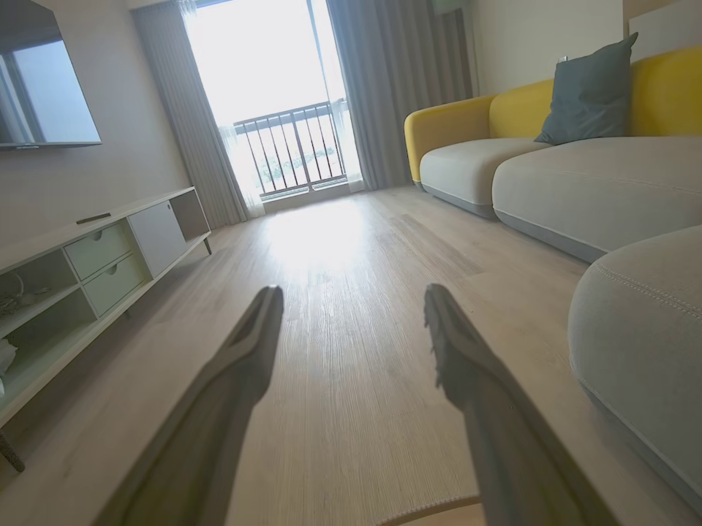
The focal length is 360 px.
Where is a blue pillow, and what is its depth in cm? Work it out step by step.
Pixel: (589, 114)
Edge pixels: (553, 84), (630, 92)
Size in pixels = sqrt((630 - 553)^2 + (92 - 84)^2) = 77 px
True size: about 34.8 cm
Distance from the camera = focal length * true size / size in pixels = 360 * 34.8 / 77 = 162.7 cm
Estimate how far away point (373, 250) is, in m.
1.814
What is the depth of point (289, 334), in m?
1.230
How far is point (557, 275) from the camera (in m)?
1.191
